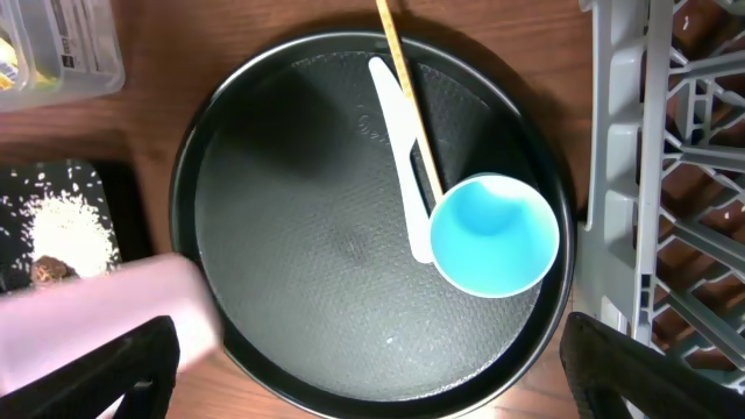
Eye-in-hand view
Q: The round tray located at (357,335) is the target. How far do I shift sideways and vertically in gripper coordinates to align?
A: Move the gripper 0.5 in left and 7.6 in down.
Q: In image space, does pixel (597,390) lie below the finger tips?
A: Yes.
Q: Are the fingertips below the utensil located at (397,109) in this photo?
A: Yes.
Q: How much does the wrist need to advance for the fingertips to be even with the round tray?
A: I'd say 8.2 in.
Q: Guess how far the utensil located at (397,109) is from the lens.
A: 11.8 in from the camera.
